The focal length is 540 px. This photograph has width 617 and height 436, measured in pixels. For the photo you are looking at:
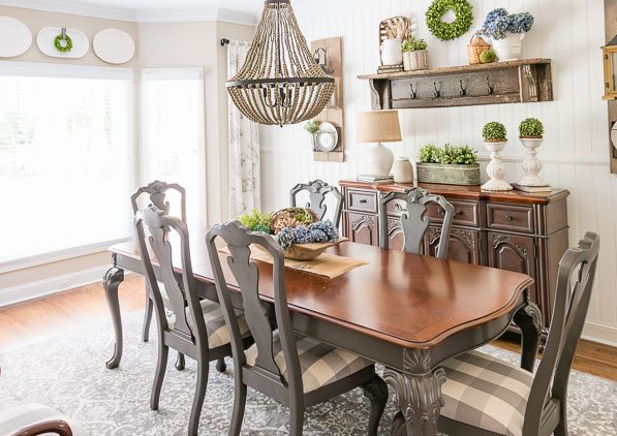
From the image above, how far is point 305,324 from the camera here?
2.20 m

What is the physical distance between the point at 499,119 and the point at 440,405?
9.22ft

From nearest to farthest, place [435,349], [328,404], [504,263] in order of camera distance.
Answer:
1. [435,349]
2. [328,404]
3. [504,263]

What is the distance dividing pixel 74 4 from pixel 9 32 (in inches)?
26.2

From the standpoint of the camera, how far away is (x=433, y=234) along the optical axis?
396 centimetres

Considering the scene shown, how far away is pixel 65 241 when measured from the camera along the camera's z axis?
5.17m

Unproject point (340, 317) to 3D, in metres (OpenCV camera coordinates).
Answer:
(0.12, 0.38, 2.06)

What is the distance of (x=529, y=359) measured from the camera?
2.50 metres

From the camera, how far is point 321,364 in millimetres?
2319

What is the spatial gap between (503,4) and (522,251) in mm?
1863

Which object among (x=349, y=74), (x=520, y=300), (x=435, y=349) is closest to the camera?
(x=435, y=349)

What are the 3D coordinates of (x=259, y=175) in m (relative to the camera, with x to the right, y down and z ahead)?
(-0.54, -0.48, 5.93)

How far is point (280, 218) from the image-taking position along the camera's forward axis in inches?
115

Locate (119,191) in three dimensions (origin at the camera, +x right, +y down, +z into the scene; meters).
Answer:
(-1.94, -0.27, 5.45)

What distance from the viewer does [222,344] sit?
2727 millimetres

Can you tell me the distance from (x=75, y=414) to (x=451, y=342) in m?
2.07

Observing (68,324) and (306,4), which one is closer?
(68,324)

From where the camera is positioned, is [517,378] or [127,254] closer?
[517,378]

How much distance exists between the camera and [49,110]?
4.92 meters

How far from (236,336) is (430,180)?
2399mm

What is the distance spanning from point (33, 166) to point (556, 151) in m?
4.43

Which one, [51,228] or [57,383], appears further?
[51,228]

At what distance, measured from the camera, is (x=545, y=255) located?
11.5 feet
